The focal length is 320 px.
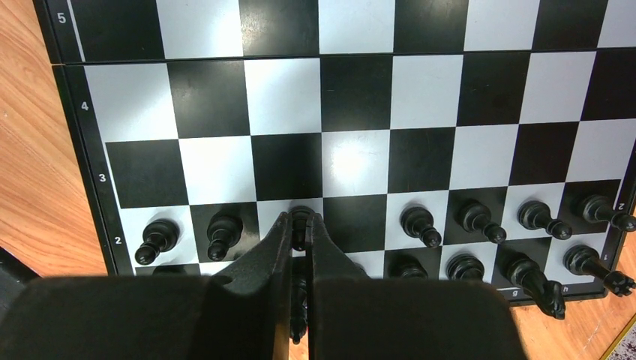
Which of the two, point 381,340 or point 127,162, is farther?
point 127,162

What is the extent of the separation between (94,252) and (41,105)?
0.078 metres

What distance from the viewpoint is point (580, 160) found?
0.161 m

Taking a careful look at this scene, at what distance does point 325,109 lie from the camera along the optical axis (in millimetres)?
142

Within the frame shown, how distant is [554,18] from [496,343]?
0.163m

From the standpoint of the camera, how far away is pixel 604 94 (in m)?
0.151

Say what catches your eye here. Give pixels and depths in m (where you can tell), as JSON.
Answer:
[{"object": "black pawn", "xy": [300, 216]}, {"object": "board", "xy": [352, 98], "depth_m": 0.141}]

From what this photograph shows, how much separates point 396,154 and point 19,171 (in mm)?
181

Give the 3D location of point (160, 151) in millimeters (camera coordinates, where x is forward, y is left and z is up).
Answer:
(142, 68, 12)

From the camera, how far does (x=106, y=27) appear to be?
12.5 cm

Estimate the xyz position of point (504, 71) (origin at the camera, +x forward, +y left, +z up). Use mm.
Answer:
(143, -85, 48)

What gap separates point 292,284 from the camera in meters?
0.159

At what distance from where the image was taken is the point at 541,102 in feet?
0.490

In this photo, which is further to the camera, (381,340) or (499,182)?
(499,182)

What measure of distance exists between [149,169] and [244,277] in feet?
0.308

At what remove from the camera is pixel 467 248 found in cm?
17.2

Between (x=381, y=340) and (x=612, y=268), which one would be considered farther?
(x=612, y=268)

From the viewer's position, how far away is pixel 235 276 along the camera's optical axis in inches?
2.99
